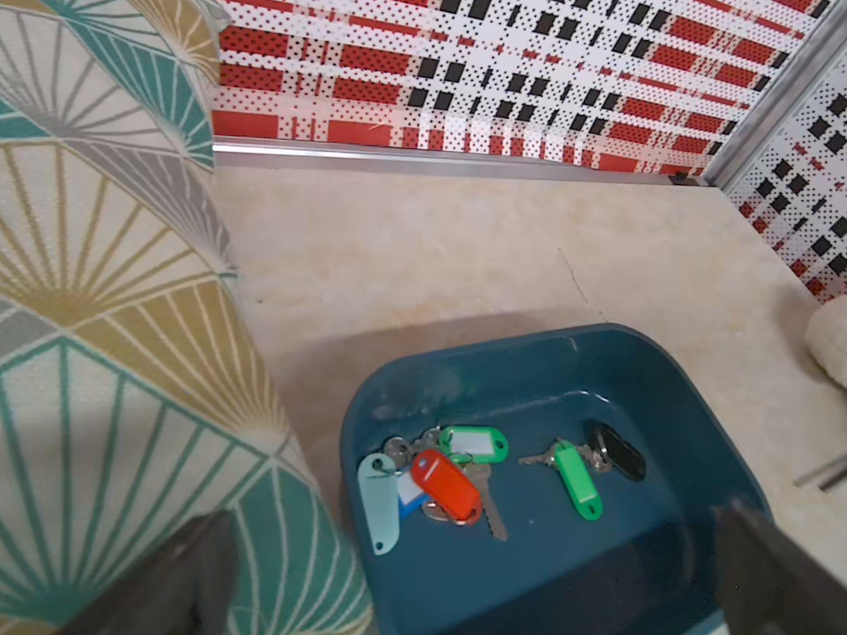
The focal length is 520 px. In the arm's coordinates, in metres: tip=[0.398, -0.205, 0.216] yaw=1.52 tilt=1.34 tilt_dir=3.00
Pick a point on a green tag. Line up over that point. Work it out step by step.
Green tag: at (569, 461)
Going straight down, the gripper lands: below the image
Error right in the image ≈ 0.146 m
Error up in the image ≈ 0.139 m
Image right, in the arm's axes = (cos(yaw), sin(yaw)) = (cos(1.52), sin(1.52)) = (0.051, 0.999)
Image up, in the arm's axes = (-sin(yaw), cos(yaw)) = (-0.999, 0.051)
Move = error right · image right + error up · image up = 0.146 · (0.051, 0.999) + 0.139 · (-0.999, 0.051) = (-0.131, 0.153) m
New position = tip + move = (0.398, -0.205) + (-0.131, 0.153) = (0.267, -0.052) m
Distance to move = √((-0.131)² + 0.153²) = 0.201 m
Lined up already (within 0.02 m)? 0.201 ≥ 0.02, so no
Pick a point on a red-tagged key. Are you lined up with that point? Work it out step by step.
Red-tagged key: at (441, 477)
Going straight down, the gripper lands: below the image
Error right in the image ≈ 0.054 m
Error up in the image ≈ 0.111 m
Image right, in the arm's axes = (cos(yaw), sin(yaw)) = (cos(1.52), sin(1.52)) = (0.051, 0.999)
Image up, in the arm's axes = (-sin(yaw), cos(yaw)) = (-0.999, 0.051)
Move = error right · image right + error up · image up = 0.054 · (0.051, 0.999) + 0.111 · (-0.999, 0.051) = (-0.108, 0.060) m
New position = tip + move = (0.398, -0.205) + (-0.108, 0.060) = (0.290, -0.145) m
Distance to move = √((-0.108)² + 0.060²) = 0.124 m
Lined up (within 0.02 m)? 0.124 ≥ 0.02, so no
